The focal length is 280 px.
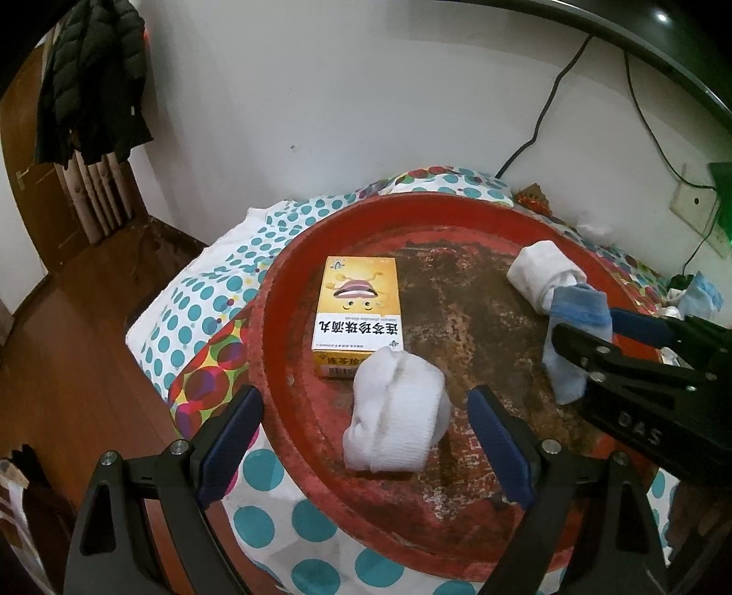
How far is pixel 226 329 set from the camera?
0.197 metres

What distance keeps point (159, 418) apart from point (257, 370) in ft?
3.130

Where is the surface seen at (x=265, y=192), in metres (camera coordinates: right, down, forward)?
(-0.280, -0.330, 0.711)

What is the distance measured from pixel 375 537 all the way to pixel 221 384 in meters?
0.135

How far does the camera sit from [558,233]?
245 mm

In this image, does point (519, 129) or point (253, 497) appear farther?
point (519, 129)

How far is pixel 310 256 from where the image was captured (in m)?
0.220

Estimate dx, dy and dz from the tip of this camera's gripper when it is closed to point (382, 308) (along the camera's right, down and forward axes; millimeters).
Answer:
(11, -36, 41)

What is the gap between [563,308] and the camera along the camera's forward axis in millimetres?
145

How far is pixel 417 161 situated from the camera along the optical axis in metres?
0.441

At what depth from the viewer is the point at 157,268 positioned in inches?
46.41

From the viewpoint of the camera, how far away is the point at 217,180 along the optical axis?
79.6 cm

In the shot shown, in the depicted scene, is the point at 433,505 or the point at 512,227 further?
the point at 512,227

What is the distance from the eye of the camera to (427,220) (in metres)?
0.289

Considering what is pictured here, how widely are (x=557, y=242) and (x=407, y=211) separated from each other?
0.560ft

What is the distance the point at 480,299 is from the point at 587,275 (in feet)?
0.462

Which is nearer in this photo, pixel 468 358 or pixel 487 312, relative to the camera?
pixel 468 358

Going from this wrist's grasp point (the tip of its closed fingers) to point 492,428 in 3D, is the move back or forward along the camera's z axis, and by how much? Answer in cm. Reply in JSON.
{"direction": "back", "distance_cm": 4.6}

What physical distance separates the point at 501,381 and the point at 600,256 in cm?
29.4

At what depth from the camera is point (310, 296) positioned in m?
0.217

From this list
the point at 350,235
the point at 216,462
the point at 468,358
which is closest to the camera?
the point at 216,462

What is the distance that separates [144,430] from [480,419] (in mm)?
1086

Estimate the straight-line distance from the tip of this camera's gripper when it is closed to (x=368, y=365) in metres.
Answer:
0.009

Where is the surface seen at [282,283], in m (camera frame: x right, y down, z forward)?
(-0.056, -0.018, 0.187)

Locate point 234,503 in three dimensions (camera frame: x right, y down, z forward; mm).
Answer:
(-71, 105, 115)

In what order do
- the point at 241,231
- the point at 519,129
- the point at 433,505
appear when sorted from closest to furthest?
the point at 433,505, the point at 519,129, the point at 241,231

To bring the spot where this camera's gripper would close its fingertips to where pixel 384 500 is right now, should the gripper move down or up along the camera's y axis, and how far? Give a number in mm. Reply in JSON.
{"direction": "down", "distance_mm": 63}
